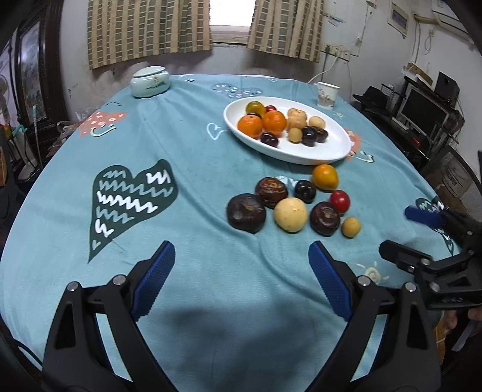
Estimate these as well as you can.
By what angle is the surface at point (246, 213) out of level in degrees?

7°

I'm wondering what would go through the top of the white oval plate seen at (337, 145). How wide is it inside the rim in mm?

242mm

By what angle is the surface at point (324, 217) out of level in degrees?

8°

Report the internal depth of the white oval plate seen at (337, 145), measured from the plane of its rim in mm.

30mm

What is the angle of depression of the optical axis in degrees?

49°

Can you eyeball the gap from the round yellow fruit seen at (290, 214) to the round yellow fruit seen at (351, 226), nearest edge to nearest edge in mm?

54mm

